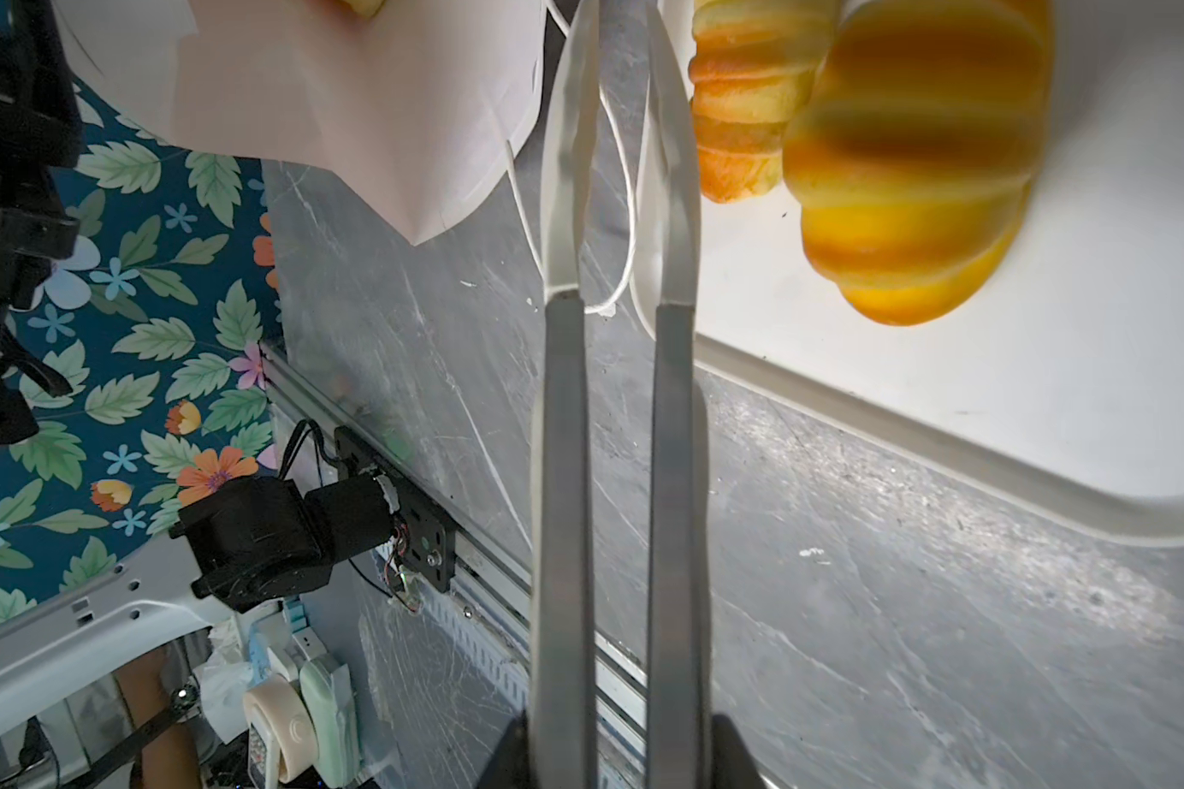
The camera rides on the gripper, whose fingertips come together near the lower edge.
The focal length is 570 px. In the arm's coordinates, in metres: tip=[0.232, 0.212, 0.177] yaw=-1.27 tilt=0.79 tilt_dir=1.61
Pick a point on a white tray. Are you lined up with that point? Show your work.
White tray: pixel (1157, 374)
Where the gripper would land, going straight down: (931, 466)
Offset right in the picture ≈ 0.054 m
Offset up in the picture ≈ 0.041 m
Picture right, in the arm's axes = (cos(yaw), sin(yaw)) = (cos(-1.27), sin(-1.27)) = (0.296, -0.955)
Picture up, in the arm's axes = (-sin(yaw), cos(yaw)) = (0.955, 0.296)
Move = offset right * picture right + offset up * picture up = 0.054 * (0.296, -0.955) + 0.041 * (0.955, 0.296) = (0.055, -0.039) m
New position = tip + move = (0.232, 0.212) + (0.055, -0.039) = (0.287, 0.173) m
Length of the move = sqrt(0.055^2 + (-0.039)^2) = 0.067 m
Lined up (within 0.02 m)? 0.067 >= 0.02, so no
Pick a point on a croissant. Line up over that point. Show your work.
Croissant: pixel (918, 135)
Where the gripper would land, going straight down: (931, 466)
Offset right in the picture ≈ 0.000 m
Offset up in the picture ≈ 0.097 m
Picture right, in the arm's axes = (cos(yaw), sin(yaw)) = (cos(-1.27), sin(-1.27)) = (0.296, -0.955)
Picture up, in the arm's axes = (-sin(yaw), cos(yaw)) = (0.955, 0.296)
Move = offset right * picture right + offset up * picture up = 0.000 * (0.296, -0.955) + 0.097 * (0.955, 0.296) = (0.093, 0.029) m
New position = tip + move = (0.232, 0.212) + (0.093, 0.029) = (0.325, 0.241) m
Length of the move = sqrt(0.093^2 + 0.029^2) = 0.097 m
Lined up before moving (within 0.02 m)? 0.097 >= 0.02, so no
